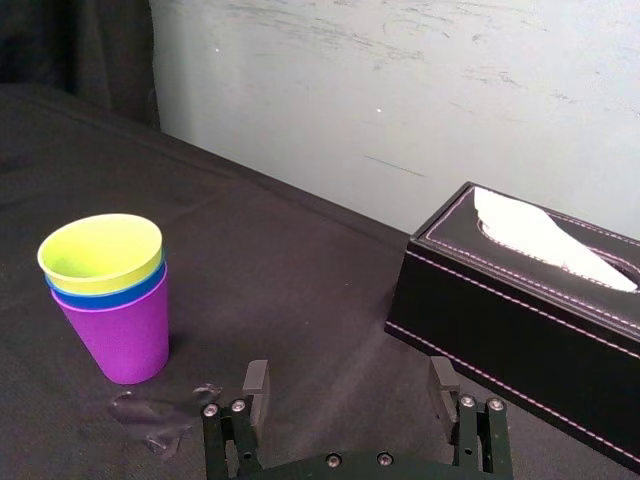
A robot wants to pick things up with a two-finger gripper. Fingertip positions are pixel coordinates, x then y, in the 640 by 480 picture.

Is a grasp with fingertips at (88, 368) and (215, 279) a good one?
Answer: No

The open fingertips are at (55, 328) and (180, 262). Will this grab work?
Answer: Yes

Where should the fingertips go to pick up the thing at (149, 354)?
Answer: [[32, 303], [183, 263]]

